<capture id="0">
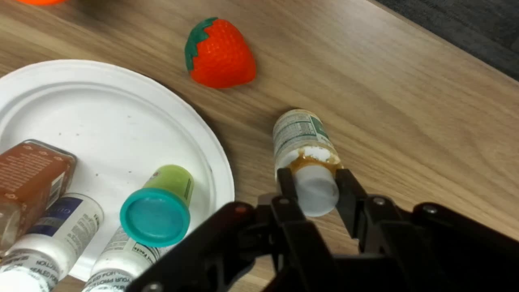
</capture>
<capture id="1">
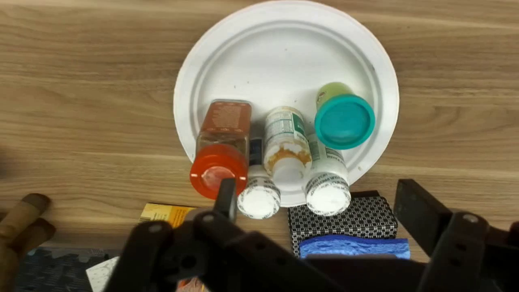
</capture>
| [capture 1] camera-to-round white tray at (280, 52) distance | 28 centimetres |
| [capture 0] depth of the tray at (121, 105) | 24 centimetres |
